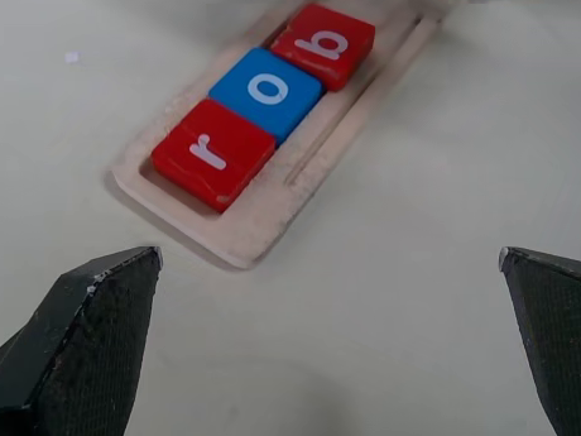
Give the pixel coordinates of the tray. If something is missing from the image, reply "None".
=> 294,191
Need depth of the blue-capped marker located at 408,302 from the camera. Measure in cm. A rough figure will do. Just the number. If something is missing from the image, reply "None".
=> None
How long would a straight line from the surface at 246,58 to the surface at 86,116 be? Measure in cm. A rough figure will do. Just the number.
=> 6
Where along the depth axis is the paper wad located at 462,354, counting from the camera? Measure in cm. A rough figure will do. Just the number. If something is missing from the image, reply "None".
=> None
